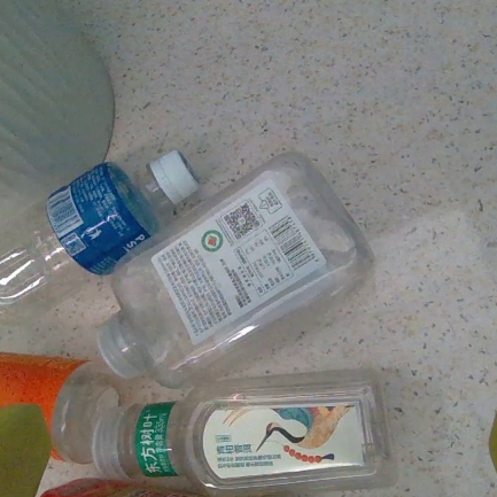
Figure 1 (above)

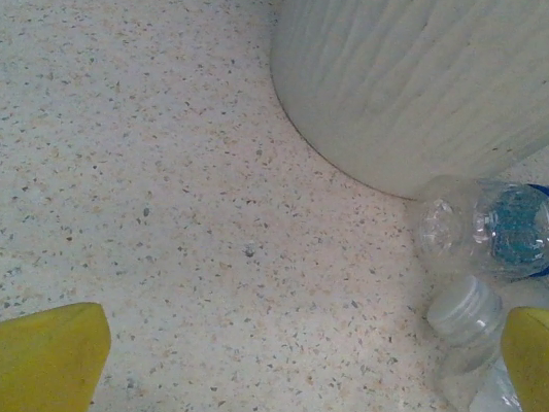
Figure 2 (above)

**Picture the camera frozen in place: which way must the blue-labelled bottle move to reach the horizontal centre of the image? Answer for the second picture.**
left

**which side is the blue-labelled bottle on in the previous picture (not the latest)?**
left

